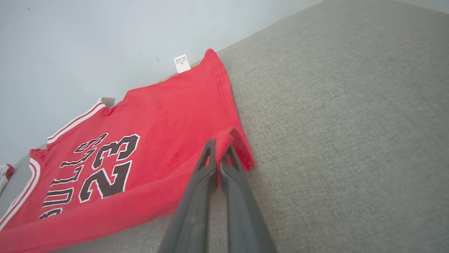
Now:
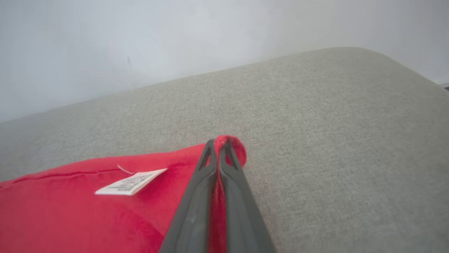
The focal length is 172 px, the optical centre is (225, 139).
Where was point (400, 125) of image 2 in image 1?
[362, 42]
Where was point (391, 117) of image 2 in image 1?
[357, 38]
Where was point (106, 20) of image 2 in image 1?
[136, 30]
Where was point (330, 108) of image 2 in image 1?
[309, 45]
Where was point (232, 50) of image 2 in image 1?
[237, 29]
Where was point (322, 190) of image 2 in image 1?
[298, 91]
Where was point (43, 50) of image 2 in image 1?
[95, 63]
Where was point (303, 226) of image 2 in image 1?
[284, 110]
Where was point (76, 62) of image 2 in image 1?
[120, 68]
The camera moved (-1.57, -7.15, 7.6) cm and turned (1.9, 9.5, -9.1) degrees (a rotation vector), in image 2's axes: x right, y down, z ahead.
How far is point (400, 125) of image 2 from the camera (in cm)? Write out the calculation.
In image 1: (362, 42)
Lens distortion: too large to triangulate
Estimated depth ≈ 15.2 cm
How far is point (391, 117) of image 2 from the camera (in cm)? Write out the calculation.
In image 1: (357, 38)
Lens distortion: too large to triangulate
Estimated depth ≈ 16.0 cm
